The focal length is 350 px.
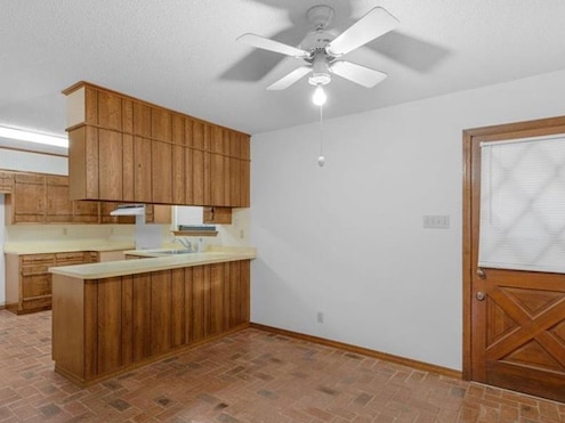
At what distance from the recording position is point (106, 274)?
2.98m

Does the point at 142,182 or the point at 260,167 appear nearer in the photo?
the point at 142,182

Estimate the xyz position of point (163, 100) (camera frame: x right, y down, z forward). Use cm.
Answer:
(-113, -105, 331)

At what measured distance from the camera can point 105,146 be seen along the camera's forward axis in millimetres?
3018

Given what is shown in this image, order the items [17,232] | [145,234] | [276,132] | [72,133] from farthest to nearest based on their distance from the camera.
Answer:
[145,234] → [17,232] → [276,132] → [72,133]

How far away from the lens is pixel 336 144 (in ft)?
12.8

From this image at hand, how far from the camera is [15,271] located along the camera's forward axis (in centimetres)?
513

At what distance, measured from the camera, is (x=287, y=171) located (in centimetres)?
433

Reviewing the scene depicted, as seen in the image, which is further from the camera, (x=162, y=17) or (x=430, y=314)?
(x=430, y=314)

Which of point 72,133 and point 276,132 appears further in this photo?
point 276,132

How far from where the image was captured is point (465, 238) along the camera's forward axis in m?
3.11

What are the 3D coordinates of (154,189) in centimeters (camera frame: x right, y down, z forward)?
(-129, -22, 348)

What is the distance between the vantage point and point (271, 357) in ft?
11.6

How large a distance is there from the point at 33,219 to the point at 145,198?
3.28 metres

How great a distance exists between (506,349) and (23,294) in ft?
20.1

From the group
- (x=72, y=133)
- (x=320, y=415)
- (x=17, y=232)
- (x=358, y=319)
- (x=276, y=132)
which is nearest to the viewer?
(x=320, y=415)

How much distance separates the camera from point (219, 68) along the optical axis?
2618mm

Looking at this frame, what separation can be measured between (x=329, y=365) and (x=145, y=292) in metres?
1.94

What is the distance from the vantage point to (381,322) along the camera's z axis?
3.52 m

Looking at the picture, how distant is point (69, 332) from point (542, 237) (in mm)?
4041

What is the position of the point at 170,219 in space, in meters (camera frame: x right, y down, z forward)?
(-1.93, 0.14, 5.93)

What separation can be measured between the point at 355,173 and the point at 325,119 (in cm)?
73

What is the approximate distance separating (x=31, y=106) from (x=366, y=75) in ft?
10.5
